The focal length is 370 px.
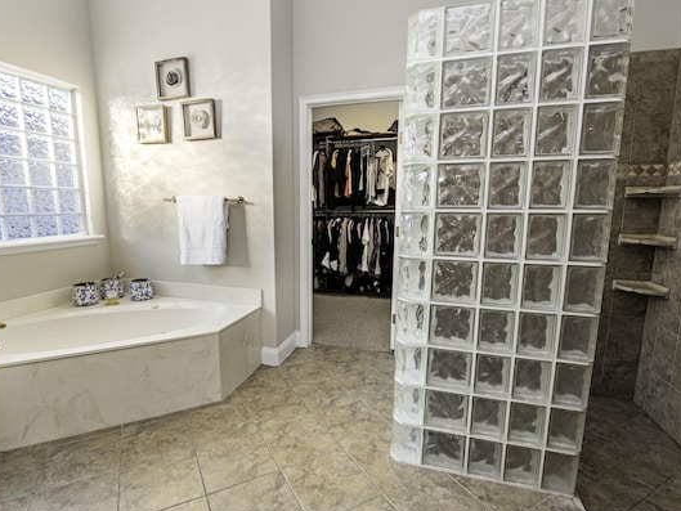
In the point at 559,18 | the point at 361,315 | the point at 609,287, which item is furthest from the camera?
the point at 361,315

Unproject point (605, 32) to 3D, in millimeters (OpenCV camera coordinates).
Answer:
(886, -748, 1321)

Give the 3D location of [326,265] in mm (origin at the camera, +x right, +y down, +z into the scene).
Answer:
(-192, 133, 4700)

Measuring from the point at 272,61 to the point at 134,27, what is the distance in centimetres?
116

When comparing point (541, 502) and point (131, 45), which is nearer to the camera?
point (541, 502)

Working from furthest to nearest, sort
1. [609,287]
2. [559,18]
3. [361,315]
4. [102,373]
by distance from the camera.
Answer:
[361,315] → [609,287] → [102,373] → [559,18]

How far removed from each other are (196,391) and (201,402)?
0.07 metres

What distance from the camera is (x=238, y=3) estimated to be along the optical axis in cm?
246

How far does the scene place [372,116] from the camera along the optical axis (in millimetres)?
4747

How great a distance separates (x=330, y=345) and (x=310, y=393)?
806 mm

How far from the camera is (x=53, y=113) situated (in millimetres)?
2637

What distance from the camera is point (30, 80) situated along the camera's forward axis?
248 centimetres

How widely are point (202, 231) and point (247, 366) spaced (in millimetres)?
1017

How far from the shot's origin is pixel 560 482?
161 centimetres

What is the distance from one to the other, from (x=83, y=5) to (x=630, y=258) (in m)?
4.17

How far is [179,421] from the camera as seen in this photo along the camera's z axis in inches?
79.4

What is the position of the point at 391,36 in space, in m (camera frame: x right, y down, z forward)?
(0.35, -1.51, 2.61)

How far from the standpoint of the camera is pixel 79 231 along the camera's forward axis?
287 cm

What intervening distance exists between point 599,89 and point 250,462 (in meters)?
2.07

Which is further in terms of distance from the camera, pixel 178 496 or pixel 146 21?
pixel 146 21

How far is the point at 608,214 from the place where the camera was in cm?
139

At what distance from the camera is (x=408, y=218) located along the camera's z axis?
1.58m

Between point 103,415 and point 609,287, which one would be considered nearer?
point 103,415
